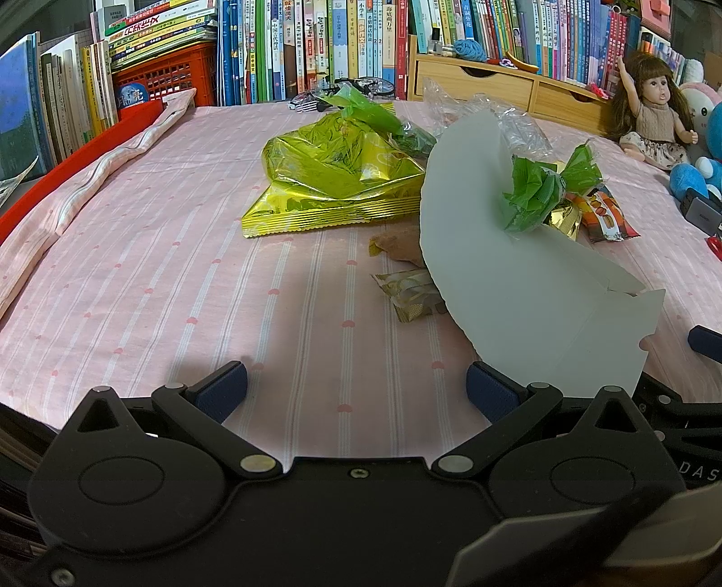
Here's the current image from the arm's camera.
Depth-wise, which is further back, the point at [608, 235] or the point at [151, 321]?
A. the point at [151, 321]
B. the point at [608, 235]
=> B
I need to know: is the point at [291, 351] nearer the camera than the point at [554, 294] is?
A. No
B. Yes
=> B
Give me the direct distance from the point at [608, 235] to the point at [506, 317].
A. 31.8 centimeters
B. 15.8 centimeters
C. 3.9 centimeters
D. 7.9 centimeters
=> B
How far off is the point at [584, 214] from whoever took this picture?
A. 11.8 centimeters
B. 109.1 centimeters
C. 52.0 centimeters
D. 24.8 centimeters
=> D
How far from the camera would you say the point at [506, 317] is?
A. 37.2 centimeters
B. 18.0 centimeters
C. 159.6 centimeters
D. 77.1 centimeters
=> B
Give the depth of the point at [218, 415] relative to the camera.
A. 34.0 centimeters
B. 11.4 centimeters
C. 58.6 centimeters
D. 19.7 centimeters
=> B
